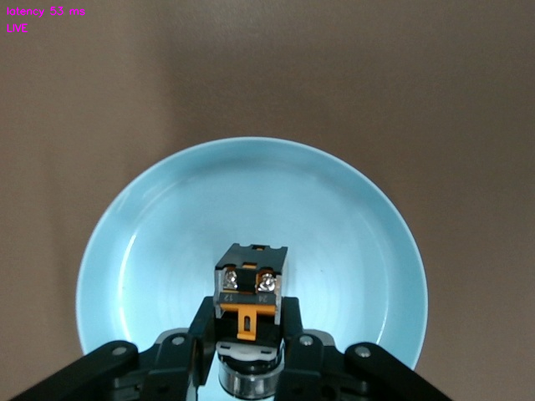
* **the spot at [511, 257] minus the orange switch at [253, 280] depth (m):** 0.060
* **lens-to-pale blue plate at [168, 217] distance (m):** 0.180
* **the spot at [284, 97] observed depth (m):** 0.182
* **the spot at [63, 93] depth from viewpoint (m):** 0.179
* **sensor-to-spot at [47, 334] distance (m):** 0.195
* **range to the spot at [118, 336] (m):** 0.183
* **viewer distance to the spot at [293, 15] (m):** 0.177
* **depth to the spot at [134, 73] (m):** 0.179
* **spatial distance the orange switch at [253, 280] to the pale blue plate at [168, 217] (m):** 0.071
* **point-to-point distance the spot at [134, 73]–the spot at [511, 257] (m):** 0.245
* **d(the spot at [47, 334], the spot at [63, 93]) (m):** 0.143
